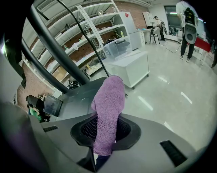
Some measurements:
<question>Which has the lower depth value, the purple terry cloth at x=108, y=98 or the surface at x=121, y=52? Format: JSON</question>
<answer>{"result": "purple terry cloth at x=108, y=98"}</answer>
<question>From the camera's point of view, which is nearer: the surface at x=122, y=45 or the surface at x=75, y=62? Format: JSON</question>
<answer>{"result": "surface at x=122, y=45"}</answer>
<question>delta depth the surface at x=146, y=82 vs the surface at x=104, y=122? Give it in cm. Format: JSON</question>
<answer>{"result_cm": 65.9}</answer>
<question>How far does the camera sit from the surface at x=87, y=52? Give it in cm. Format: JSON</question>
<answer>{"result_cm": 160.1}</answer>
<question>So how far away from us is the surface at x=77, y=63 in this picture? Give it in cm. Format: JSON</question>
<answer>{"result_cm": 118.2}</answer>
